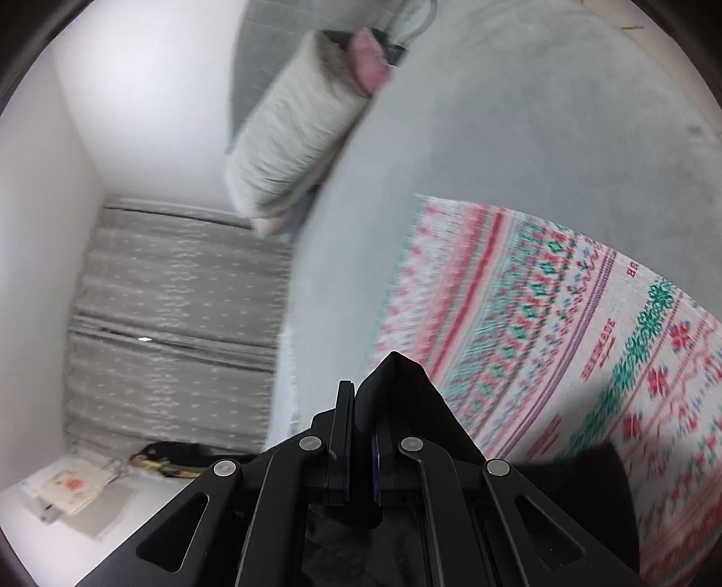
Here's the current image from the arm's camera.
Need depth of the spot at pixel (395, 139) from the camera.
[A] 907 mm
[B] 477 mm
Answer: B
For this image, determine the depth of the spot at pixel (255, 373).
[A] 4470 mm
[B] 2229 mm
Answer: B
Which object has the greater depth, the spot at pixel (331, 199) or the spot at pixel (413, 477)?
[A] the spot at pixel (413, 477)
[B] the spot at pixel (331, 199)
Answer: B
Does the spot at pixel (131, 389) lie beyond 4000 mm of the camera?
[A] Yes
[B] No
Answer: B
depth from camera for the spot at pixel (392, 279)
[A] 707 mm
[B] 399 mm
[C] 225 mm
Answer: B
